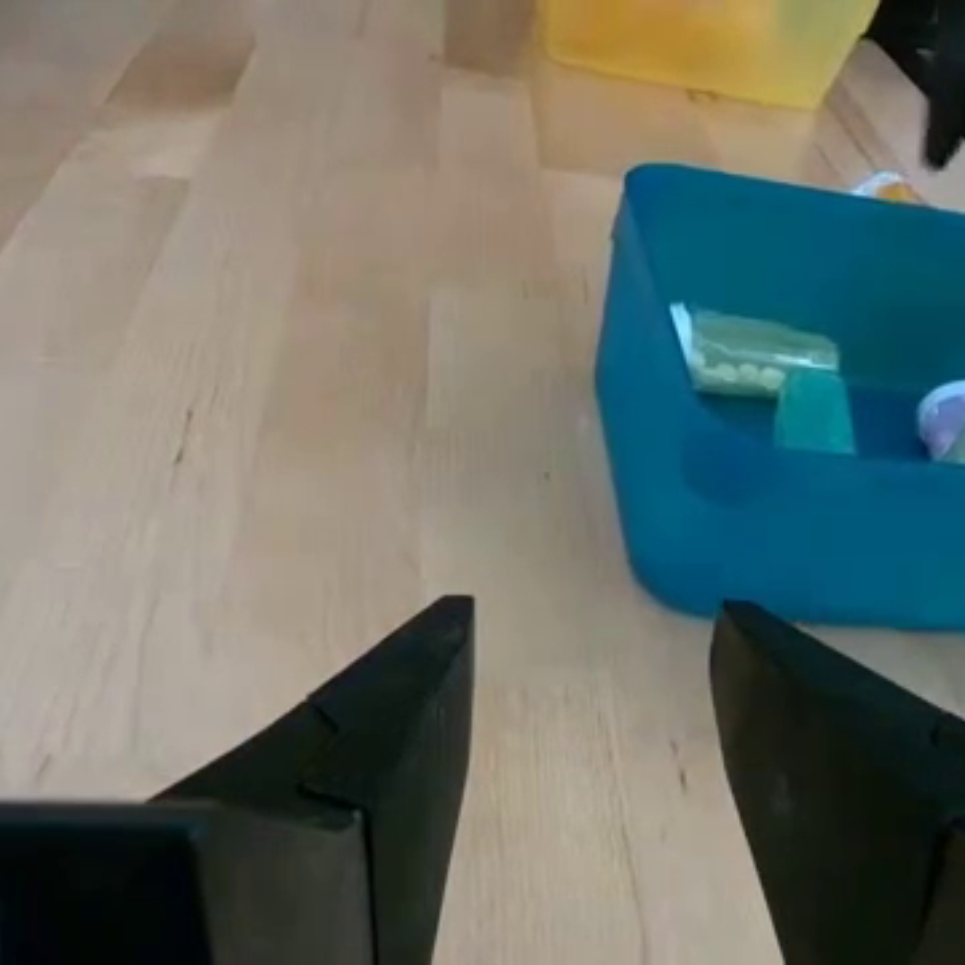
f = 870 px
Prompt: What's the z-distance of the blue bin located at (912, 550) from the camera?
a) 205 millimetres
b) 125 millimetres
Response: a

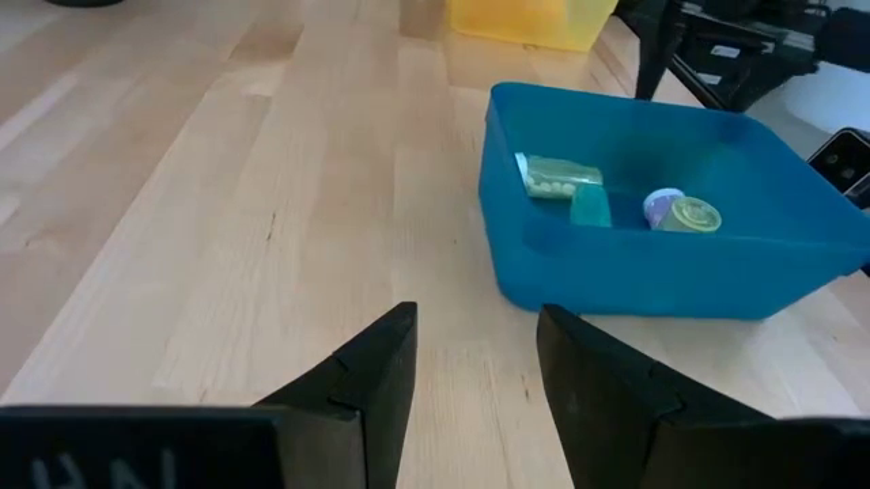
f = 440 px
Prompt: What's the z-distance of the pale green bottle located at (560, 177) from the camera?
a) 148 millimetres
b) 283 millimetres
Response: b

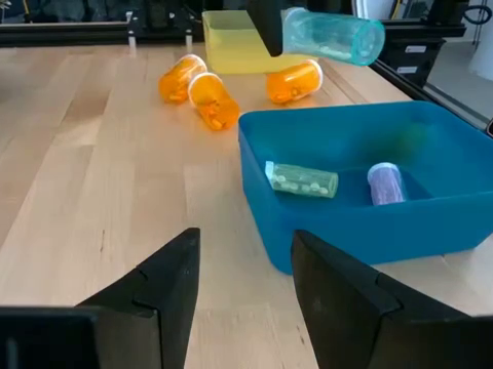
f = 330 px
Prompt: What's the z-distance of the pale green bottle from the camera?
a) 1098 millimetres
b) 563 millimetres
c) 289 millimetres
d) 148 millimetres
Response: c

